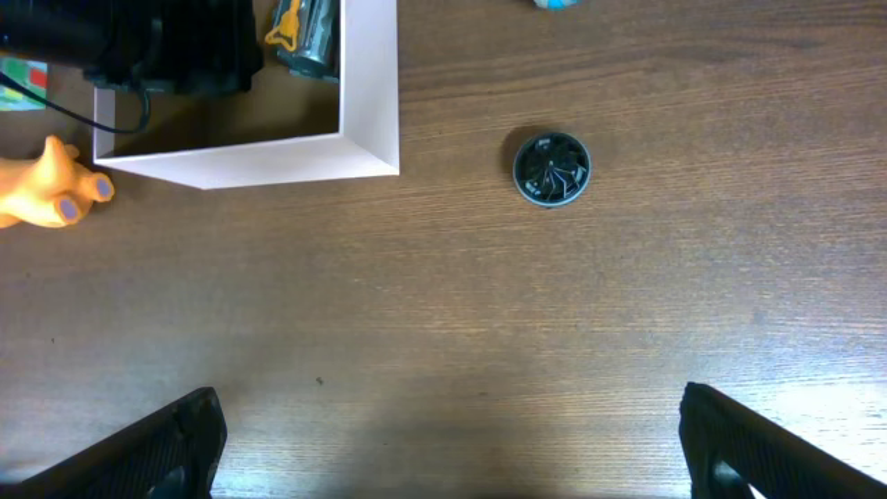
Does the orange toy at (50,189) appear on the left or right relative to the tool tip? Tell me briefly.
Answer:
left
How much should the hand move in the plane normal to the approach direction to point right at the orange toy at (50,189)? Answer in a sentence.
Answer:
Move the gripper 0.332 metres left and 0.040 metres down.
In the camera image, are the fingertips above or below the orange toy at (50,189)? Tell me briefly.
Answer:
The fingertips appear below the orange toy at (50,189) in the camera image.
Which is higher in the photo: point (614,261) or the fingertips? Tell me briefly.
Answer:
In the photo, point (614,261) appears higher than the fingertips.
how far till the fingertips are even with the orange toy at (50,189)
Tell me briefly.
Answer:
0.290 metres.
